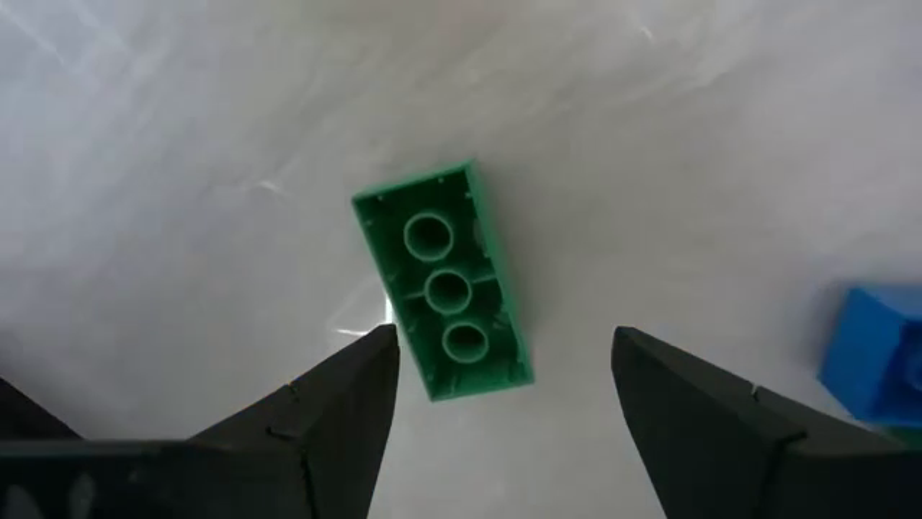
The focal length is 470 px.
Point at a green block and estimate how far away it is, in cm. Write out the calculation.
Location: (442, 283)
Opposite edges: (411, 179), (480, 393)
Apparent size = √((480 - 411)² + (393 - 179)²) = 225 px
Actual size ≈ 6.3 cm
Distance from the camera = focal length × actual size / apparent size = 470 × 6.3 / 225 = 13.2 cm
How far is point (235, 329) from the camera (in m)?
0.162
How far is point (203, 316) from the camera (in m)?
0.162
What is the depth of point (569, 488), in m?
0.170
